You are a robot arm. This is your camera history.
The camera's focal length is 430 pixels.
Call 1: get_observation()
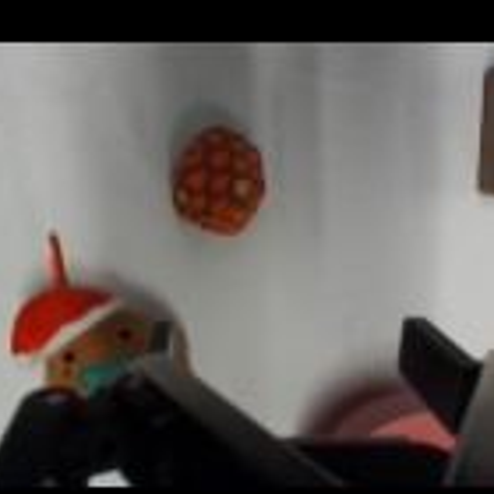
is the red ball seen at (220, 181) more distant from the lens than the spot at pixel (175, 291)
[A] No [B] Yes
[A]
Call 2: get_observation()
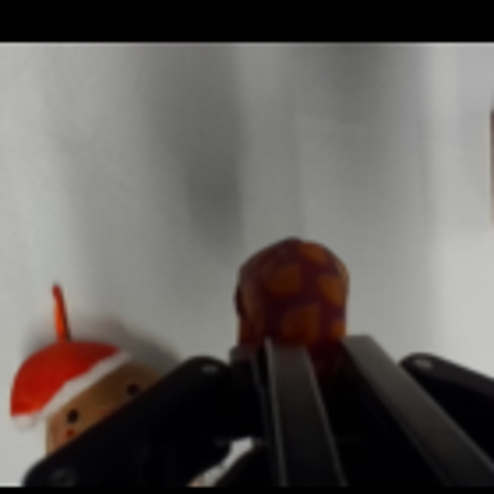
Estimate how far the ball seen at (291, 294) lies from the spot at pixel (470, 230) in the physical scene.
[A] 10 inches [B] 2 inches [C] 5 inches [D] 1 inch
[A]
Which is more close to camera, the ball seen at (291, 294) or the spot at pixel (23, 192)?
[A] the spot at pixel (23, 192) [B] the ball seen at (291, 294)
[B]
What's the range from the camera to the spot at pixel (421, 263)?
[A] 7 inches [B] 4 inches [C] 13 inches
[C]
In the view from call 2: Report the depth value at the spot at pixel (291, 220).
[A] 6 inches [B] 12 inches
[B]
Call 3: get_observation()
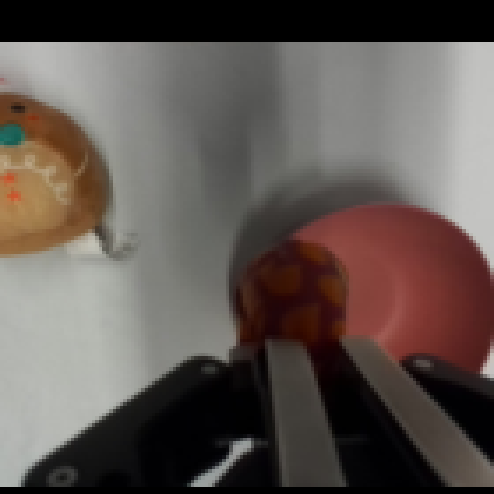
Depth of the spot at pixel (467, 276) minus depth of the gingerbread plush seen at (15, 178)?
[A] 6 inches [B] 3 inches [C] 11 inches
[B]
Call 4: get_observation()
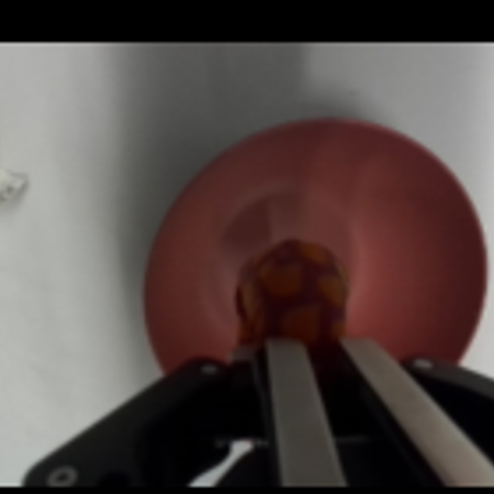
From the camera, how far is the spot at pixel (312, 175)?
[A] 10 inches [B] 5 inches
[A]
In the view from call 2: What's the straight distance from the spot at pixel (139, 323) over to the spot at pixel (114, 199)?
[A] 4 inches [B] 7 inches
[A]
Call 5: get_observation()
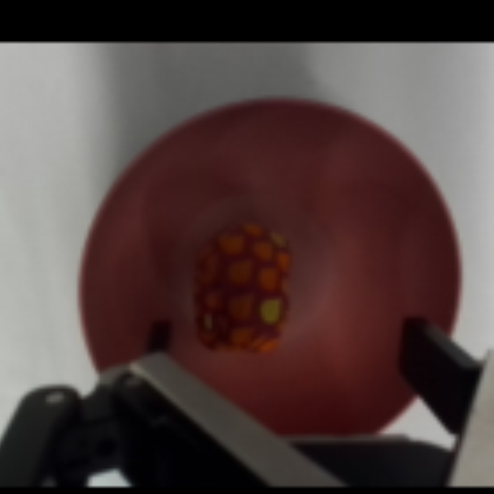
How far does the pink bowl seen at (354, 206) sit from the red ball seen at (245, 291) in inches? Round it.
3 inches
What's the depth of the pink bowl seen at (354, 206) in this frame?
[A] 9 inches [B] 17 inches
[A]
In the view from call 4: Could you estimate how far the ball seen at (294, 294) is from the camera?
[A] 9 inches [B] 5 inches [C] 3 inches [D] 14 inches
[B]
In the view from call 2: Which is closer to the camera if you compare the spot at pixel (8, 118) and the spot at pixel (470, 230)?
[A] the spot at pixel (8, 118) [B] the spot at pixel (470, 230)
[A]
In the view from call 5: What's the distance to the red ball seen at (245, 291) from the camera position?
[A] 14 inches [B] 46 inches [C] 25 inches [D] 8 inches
[D]
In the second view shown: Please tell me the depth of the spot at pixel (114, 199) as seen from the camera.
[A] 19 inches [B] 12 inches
[B]
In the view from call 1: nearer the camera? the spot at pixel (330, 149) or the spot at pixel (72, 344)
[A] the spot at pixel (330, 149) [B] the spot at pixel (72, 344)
[B]
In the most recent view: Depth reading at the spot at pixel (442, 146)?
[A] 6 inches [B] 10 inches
[B]
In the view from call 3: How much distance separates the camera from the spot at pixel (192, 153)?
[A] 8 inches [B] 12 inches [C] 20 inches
[B]
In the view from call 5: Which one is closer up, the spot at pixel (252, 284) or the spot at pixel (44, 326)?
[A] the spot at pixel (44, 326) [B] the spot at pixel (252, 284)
[B]
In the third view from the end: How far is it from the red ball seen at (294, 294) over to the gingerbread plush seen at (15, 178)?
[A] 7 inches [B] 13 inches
[A]
